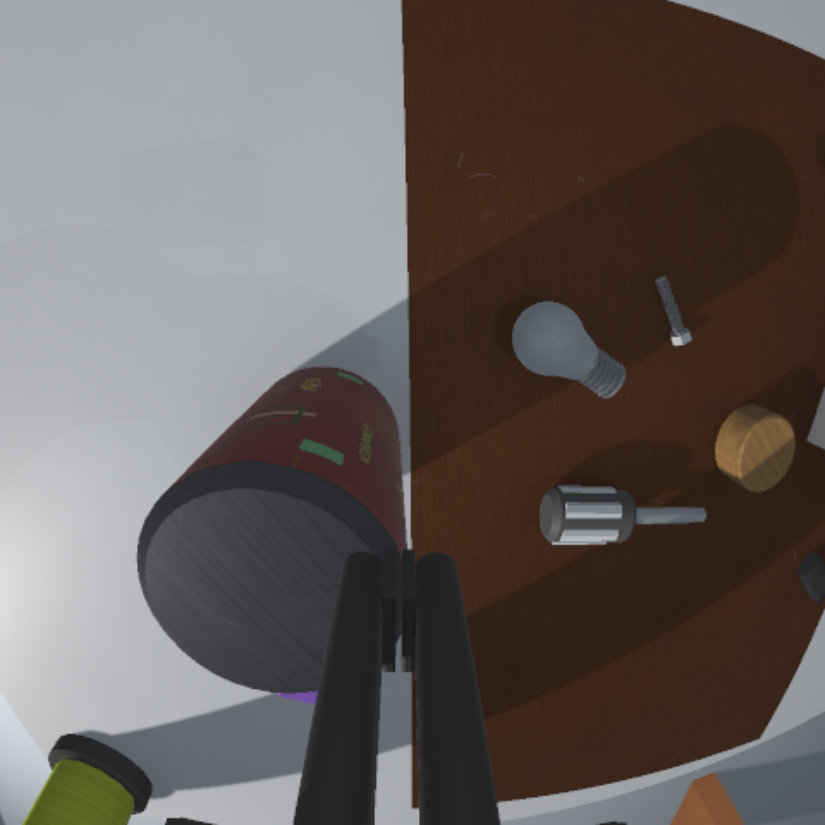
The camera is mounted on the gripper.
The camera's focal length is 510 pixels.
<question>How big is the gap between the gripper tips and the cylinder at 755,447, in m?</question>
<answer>~0.208 m</answer>
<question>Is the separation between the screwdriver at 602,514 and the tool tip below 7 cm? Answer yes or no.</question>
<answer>no</answer>
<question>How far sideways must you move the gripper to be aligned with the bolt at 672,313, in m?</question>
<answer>right by 0.123 m</answer>
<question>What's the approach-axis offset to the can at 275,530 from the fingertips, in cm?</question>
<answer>~1.2 cm</answer>
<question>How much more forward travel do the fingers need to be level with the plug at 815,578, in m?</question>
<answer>~0.131 m</answer>
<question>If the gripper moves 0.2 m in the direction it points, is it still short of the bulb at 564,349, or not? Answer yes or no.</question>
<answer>no</answer>
